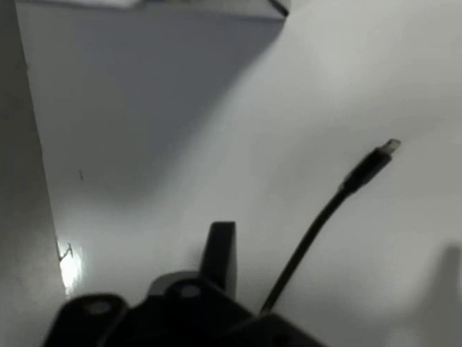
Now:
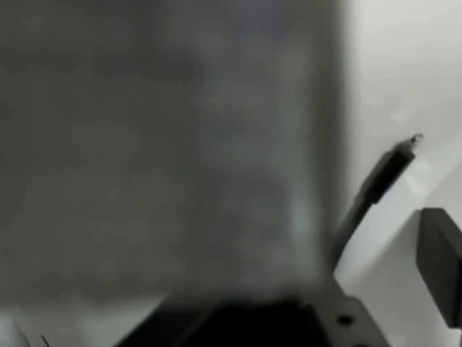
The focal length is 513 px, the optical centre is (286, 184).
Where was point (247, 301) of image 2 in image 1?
on the gripper
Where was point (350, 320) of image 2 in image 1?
on the gripper
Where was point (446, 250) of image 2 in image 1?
on the gripper
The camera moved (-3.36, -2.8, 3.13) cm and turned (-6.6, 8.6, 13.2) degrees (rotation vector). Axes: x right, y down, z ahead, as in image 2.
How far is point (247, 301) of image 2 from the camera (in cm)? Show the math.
Same point in image 1: it moves with the camera, so can't triangulate
Estimated depth ~ 11.8 cm
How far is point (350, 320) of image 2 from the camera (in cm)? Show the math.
Same point in image 1: it moves with the camera, so can't triangulate
Estimated depth ~ 9.7 cm
